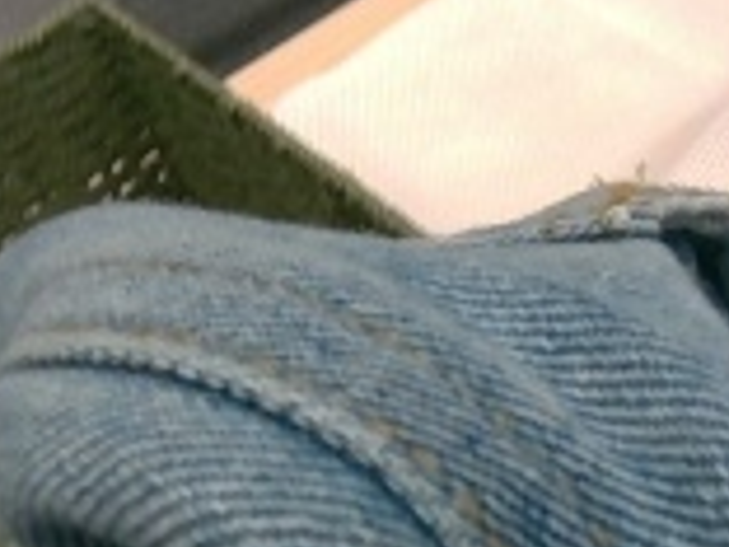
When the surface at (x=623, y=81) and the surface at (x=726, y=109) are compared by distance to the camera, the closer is the surface at (x=726, y=109).
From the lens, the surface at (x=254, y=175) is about 378 mm away.
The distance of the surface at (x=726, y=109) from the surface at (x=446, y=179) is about 131 mm.
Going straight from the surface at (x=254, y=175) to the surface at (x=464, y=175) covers 139 mm.
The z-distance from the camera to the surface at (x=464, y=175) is 485 mm.
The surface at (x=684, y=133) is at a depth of 480 mm.
